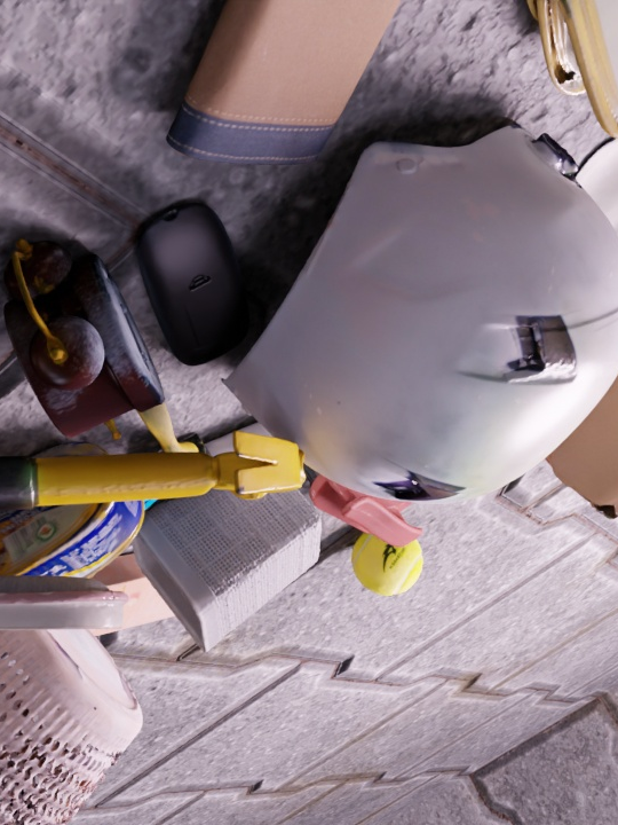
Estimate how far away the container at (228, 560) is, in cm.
76.0
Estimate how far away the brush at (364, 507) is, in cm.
83.2
